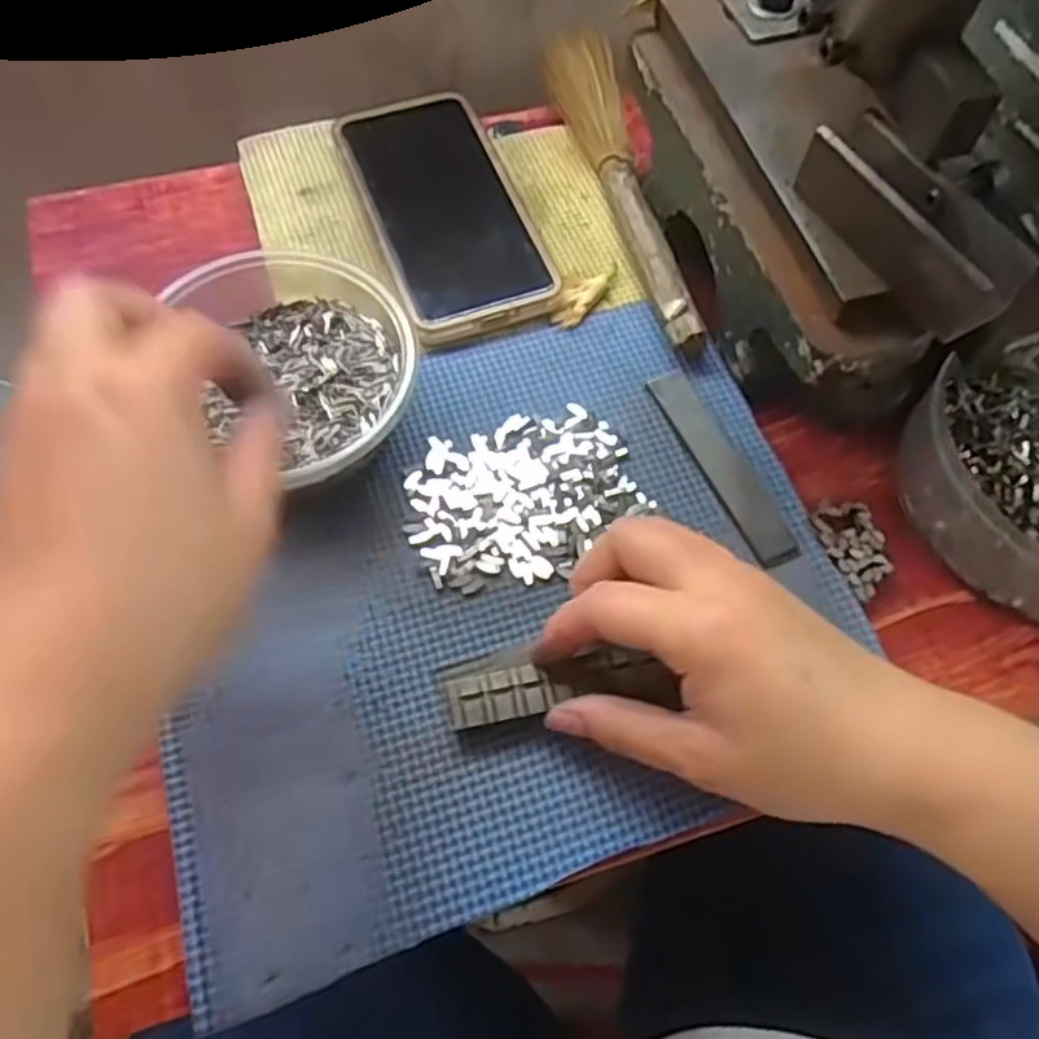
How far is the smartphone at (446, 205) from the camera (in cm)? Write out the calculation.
Opposite edges: (403, 102), (496, 330)
Real span across the line of sight ≈ 12.3 cm
Apparent span = √((496 − 403)² + (330 − 102)²) = 246 px
Focal length ≈ 820 px
Distance from the camera = focal length × real span ÷ apparent span = 820 × 12.3 ÷ 246 = 41.0 cm
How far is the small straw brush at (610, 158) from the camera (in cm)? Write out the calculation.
Opposite edges: (571, 32), (678, 349)
Real span across the line of sight ≈ 17.5 cm
Apparent span = √((678 − 571)² + (349 − 32)²) = 335 px
Distance from the camera = focal length × real span ÷ apparent span = 820 × 17.5 ÷ 335 = 42.8 cm
